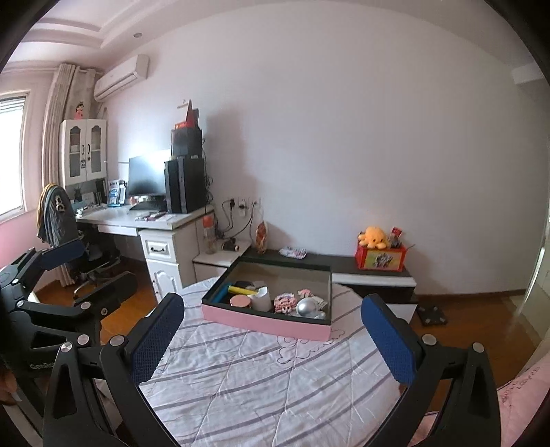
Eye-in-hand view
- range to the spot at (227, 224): 5.3ft
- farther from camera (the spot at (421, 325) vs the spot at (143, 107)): The spot at (143, 107)
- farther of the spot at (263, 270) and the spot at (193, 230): The spot at (193, 230)
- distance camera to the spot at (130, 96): 4.8ft
